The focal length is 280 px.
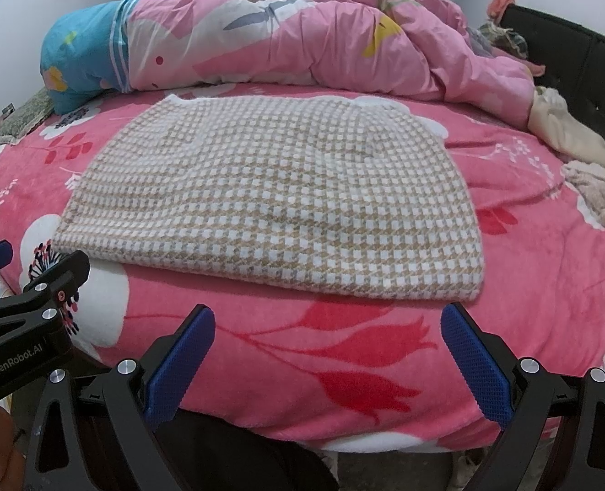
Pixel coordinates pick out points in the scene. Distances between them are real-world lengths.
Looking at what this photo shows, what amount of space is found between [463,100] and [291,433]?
656 mm

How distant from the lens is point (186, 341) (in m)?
0.086

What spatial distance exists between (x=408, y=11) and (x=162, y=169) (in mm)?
577

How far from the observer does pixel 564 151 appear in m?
0.374

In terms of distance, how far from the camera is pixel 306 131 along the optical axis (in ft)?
0.967

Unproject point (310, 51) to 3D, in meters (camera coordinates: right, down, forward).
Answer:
(0.007, -0.378, 0.458)

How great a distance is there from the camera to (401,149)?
0.298 metres

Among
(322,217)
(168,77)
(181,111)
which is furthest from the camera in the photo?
(168,77)

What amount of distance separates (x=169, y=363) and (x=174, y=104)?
0.426m

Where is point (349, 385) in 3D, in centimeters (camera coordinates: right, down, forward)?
(3.3, 10.6, 19.1)

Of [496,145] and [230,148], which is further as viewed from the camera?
[496,145]

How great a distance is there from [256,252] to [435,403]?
188mm

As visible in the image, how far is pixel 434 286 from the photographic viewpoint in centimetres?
21.0

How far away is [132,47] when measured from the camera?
43.2cm

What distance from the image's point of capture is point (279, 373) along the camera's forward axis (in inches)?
7.79

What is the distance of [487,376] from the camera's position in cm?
6.4

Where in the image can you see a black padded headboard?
(596, 81)
